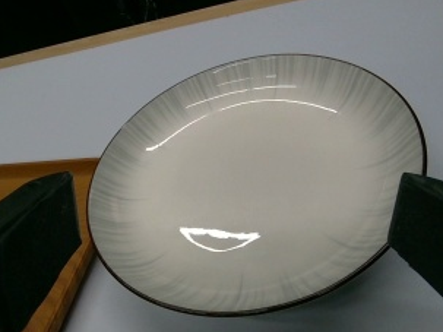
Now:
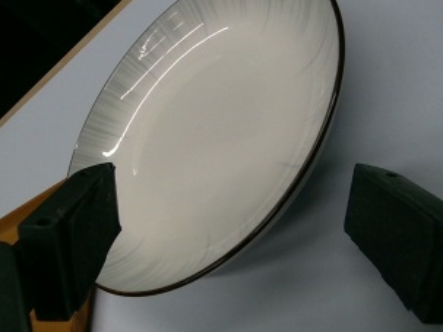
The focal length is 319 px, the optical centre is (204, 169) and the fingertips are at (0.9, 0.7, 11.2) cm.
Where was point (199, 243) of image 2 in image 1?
[231, 280]
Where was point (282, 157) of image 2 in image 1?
[338, 235]
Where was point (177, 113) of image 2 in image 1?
[223, 148]
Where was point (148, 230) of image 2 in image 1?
[171, 246]
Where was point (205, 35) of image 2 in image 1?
[272, 97]
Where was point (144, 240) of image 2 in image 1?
[164, 253]
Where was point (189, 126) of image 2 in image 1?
[232, 165]
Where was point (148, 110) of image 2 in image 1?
[194, 132]
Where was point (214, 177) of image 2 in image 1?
[251, 221]
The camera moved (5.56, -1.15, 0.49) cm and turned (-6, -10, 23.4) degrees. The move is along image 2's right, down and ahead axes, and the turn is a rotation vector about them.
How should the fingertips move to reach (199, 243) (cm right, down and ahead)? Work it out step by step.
In image 1: (231, 280)
Lens distortion: small
Without the rotation = (231, 280) rotated by (6, 10, -23.4) degrees = (322, 217)
Disparity in x = 322 - 199 = 123 px
Pixels from centre = 322 - 204 = 118 px
Depth = (focal length * move right - pixels from centre * move ahead) / disparity = (319 * 5.56 - 118 * 0.49) / 123 = (1773.64 - 57.82) / 123 = 1715.82 / 123 = 13.9 cm
Right of the camera = (x - centre x) * depth / focal length = (199 - 204) * 13.9 / 319 = -0.2 cm
Down from the camera = (y - centre y) * depth / focal length = (243 - 169) * 13.9 / 319 = 3.2 cm
Offset = (right, down, depth) - fingertips = (-0.2, 3.2, 13.9) - (0.9, 0.7, 11.2) = (-1.1, 2.5, 2.7) cm
Would closing now pinch that exact spot? no
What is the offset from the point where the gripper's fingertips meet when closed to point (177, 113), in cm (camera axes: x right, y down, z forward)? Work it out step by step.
In image 1: (223, 148)
Lens distortion: small
Without the rotation = (223, 148) rotated by (6, 10, -23.4) degrees = (262, 96)
Disparity in x = 262 - 177 = 85 px
Pixels from centre = 262 - 204 = 58 px
Depth = (focal length * move right - pixels from centre * move ahead) / disparity = (319 * 5.56 - 58 * 0.49) / 85 = (1773.64 - 28.42) / 85 = 1745.22 / 85 = 20.5 cm
Right of the camera = (x - centre x) * depth / focal length = (177 - 204) * 20.5 / 319 = -1.7 cm
Down from the camera = (y - centre y) * depth / focal length = (113 - 169) * 20.5 / 319 = -3.6 cm
Offset = (right, down, depth) - fingertips = (-1.7, -3.6, 20.5) - (0.9, 0.7, 11.2) = (-2.6, -4.3, 9.3) cm
Would closing now pinch that exact spot? no
